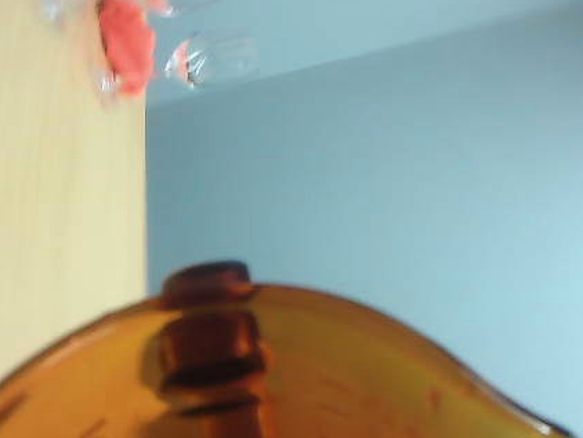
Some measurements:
sensor-to-surface at (239,152) distance ... 2.44 metres
sensor-to-surface at (274,42) distance ... 2.49 metres
sensor-to-surface at (218,43) distance ... 0.83 metres
sensor-to-surface at (87,119) distance ... 0.77 metres
sensor-to-surface at (438,64) distance ... 2.45 metres
sensor-to-surface at (571,32) distance ... 2.39 metres
the surface at (322,84) depth ... 2.53 metres
